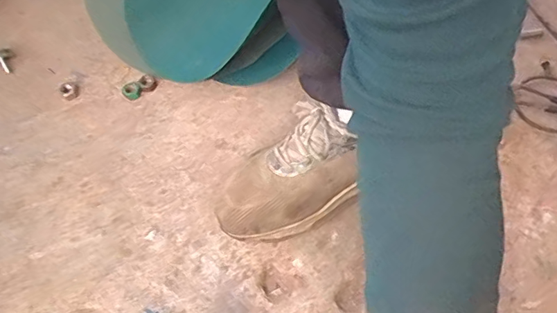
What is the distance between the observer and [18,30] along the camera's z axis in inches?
30.90

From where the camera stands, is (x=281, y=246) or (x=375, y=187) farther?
(x=281, y=246)

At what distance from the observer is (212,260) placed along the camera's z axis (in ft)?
1.838

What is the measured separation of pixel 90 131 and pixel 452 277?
0.527m

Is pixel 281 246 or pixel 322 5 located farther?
pixel 281 246

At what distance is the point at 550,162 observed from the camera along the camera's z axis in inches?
24.07

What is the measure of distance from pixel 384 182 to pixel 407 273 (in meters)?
0.066

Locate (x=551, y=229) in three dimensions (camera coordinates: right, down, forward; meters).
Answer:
(0.327, 0.088, 0.562)

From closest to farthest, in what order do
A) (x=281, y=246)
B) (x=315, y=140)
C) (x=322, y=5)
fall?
1. (x=322, y=5)
2. (x=315, y=140)
3. (x=281, y=246)

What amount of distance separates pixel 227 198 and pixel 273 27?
271 millimetres

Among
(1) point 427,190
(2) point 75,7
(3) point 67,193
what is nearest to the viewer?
(1) point 427,190

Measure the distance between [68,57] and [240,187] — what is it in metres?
0.416

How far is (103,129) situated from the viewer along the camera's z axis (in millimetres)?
665

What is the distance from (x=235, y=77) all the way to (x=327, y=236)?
0.277 metres

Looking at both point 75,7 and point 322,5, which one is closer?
point 322,5

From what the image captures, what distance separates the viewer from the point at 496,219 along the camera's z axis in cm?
34.1

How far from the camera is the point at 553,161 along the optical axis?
612 millimetres

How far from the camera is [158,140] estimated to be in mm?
652

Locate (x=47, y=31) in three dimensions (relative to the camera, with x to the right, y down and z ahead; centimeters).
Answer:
(-40.2, -21.7, 81.6)

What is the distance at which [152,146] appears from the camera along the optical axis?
2.124ft

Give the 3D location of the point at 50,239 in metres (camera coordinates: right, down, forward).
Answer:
(-0.285, 0.104, 0.587)

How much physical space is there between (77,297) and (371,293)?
0.366m

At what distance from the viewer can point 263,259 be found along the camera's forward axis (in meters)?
0.558
